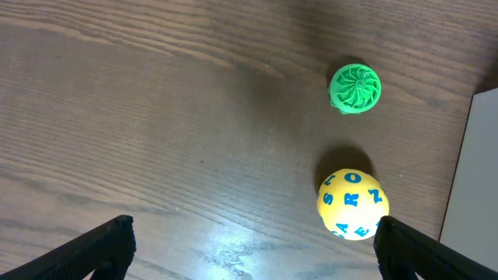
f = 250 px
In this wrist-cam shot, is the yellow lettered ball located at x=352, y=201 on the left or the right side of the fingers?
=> Right, as far as I can tell.
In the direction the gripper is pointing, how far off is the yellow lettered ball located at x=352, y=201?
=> That'd be 10.2 centimetres.
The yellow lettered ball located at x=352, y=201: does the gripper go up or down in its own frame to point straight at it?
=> It's down.
